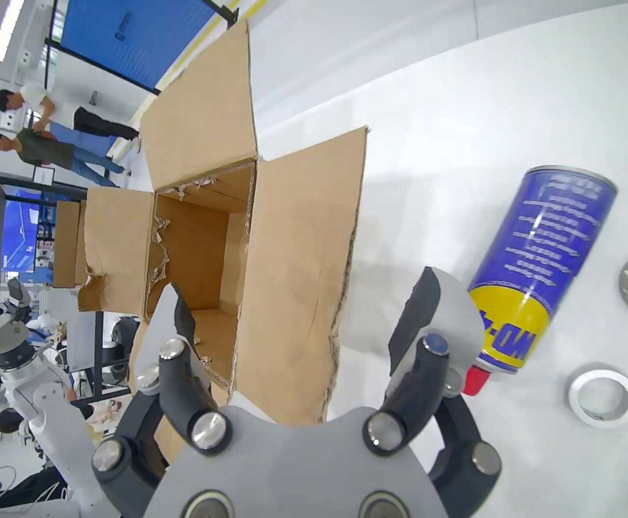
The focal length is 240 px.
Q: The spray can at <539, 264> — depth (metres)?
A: I'd estimate 0.167 meters.
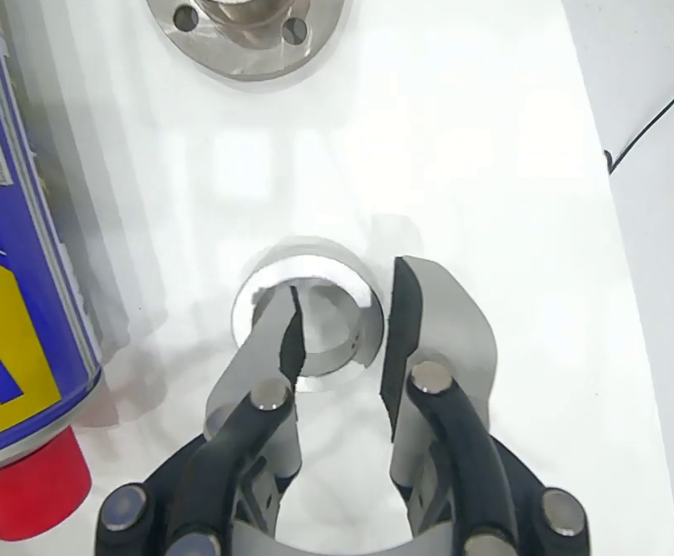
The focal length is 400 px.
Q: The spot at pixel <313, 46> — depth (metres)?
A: I'd estimate 0.116 meters.
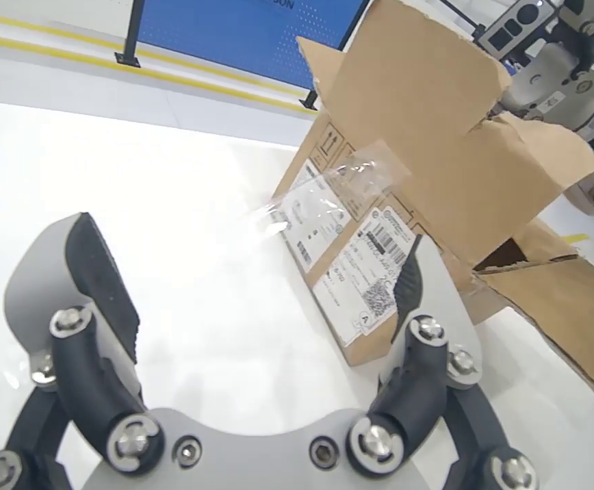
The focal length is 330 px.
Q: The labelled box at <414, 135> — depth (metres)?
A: I'd estimate 0.278 meters.
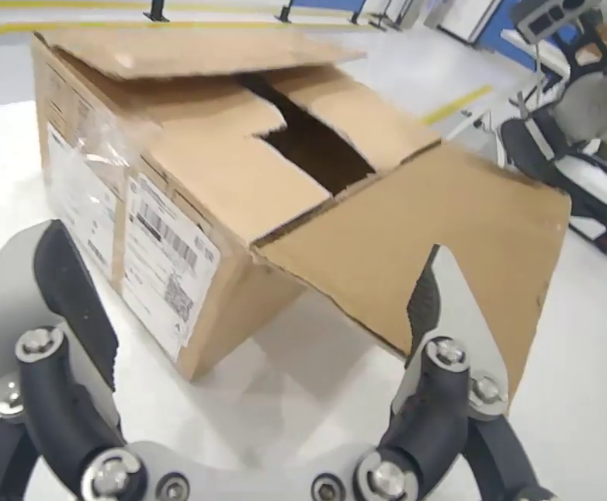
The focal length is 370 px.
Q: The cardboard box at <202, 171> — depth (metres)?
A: I'd estimate 0.205 meters.
